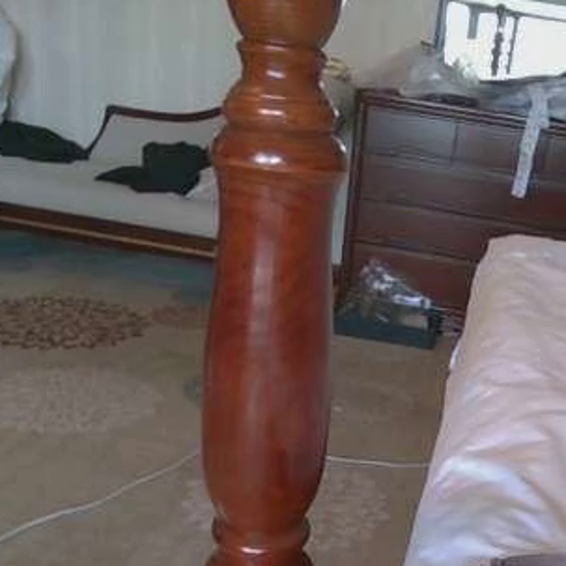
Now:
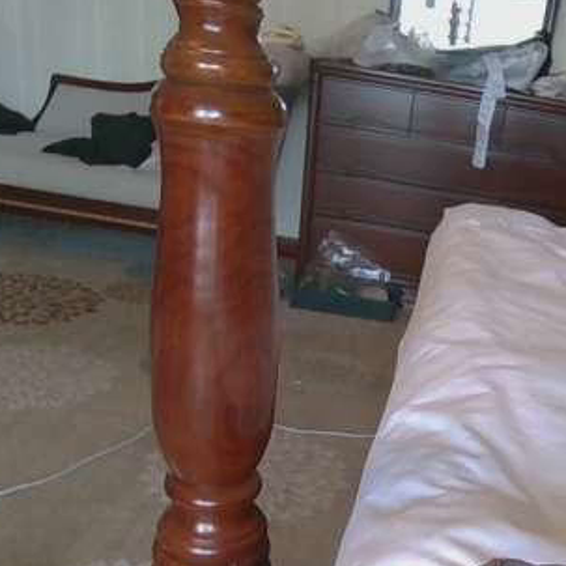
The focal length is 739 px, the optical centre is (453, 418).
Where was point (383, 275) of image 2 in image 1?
[424, 302]
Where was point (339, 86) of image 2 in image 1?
[384, 116]
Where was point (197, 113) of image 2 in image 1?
[258, 158]
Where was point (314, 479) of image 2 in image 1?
[354, 509]
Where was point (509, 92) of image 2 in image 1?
[552, 122]
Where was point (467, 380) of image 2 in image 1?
[521, 425]
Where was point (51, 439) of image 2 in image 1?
[95, 464]
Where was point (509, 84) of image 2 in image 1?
[552, 114]
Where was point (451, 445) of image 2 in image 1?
[507, 498]
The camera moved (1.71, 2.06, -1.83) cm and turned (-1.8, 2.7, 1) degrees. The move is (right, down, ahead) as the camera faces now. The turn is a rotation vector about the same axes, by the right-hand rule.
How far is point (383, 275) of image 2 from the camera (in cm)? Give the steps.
Same point in image 1: (424, 302)
Lens distortion: small
Without the rotation = (424, 302) rotated by (1.8, -2.7, -1) degrees = (387, 279)
Disparity in x = 387 − 383 = 4 px, too small to triangulate
Estimated depth ≈ 306.8 cm
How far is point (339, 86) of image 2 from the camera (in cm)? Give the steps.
Same point in image 1: (384, 116)
Lens distortion: small
Without the rotation = (384, 116) rotated by (1.8, -2.7, -1) degrees = (342, 88)
Disparity in x = 342 − 339 = 3 px, too small to triangulate
Estimated depth ≈ 282.7 cm
